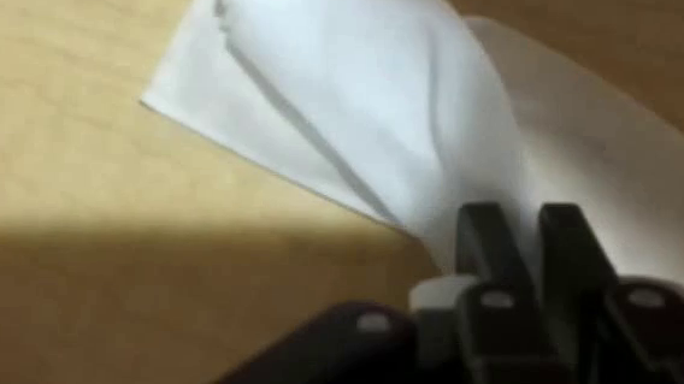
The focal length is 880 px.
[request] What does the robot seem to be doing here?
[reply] handling a thin white sheet
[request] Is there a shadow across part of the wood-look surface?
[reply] Yes, the lower left of the surface is in shadow.
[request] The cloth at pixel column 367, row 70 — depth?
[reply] Approximately 170 millimetres.
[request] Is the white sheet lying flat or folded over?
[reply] folded over
